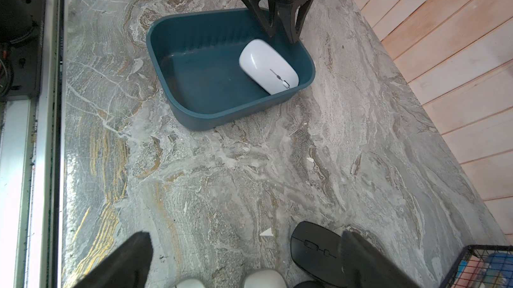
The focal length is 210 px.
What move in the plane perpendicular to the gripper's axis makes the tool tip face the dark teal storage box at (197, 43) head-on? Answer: 8.8 centimeters left and 3.7 centimeters up.
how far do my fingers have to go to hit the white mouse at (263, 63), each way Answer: 2.3 centimeters right, 0.8 centimeters up and 30.6 centimeters forward.
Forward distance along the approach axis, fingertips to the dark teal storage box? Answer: About 31.5 centimeters.
